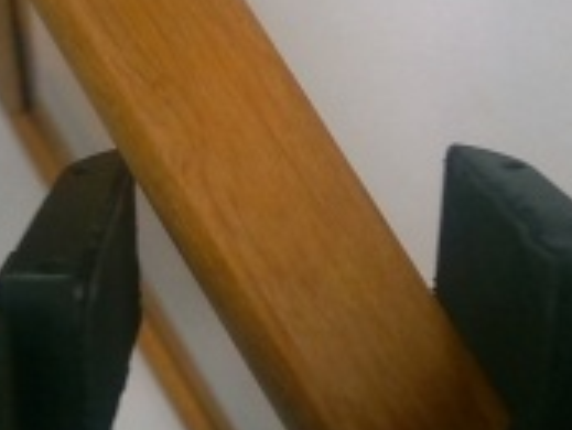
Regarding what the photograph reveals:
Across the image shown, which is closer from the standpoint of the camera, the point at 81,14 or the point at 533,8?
the point at 81,14

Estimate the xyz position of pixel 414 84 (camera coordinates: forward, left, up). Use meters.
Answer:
(0.206, -0.036, 0.038)

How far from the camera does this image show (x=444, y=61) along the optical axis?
0.207 m

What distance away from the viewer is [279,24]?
0.667 feet

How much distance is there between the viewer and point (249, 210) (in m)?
0.079

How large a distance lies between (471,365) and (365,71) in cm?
13.4

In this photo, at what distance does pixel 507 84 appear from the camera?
209 millimetres

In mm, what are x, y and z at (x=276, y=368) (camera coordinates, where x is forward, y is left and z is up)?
(79, 1, -16)

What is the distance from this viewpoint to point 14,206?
19.4 centimetres

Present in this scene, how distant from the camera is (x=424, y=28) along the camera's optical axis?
0.207 metres

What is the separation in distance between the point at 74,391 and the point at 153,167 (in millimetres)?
25

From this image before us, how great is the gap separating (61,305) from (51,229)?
0.012 m

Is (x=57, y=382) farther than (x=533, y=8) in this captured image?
No

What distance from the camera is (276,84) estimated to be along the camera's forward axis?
0.082 meters

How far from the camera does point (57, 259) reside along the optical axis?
7.2cm

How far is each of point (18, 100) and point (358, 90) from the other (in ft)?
0.308

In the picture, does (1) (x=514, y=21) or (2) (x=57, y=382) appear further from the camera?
(1) (x=514, y=21)

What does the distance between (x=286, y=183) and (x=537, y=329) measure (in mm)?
30

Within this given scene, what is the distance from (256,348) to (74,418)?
20 millimetres

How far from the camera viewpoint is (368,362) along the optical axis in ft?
0.263

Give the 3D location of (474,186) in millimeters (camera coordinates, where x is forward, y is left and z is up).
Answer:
(91, -23, 4)
